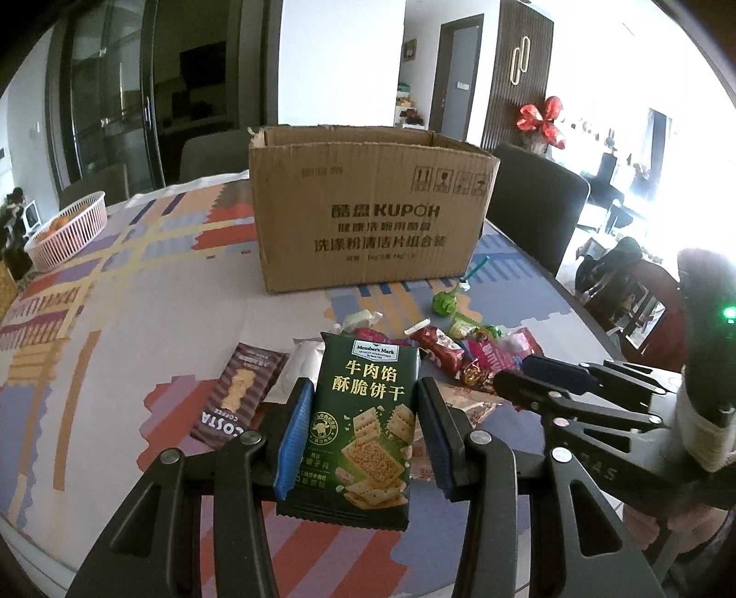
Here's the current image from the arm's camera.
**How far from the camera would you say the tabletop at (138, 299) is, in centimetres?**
26.1

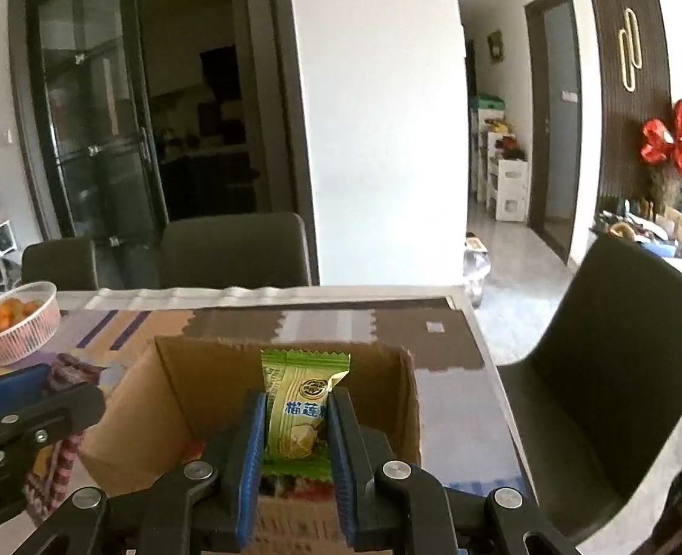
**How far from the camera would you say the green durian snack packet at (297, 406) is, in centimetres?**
11.2

